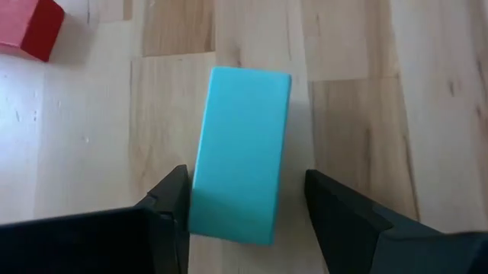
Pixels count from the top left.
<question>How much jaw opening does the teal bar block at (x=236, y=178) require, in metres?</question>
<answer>Probably around 0.03 metres.</answer>
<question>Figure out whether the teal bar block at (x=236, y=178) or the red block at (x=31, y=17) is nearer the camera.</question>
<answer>The teal bar block, by the look of it.</answer>
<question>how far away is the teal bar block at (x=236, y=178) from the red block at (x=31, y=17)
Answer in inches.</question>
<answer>Straight line: 5 inches.</answer>
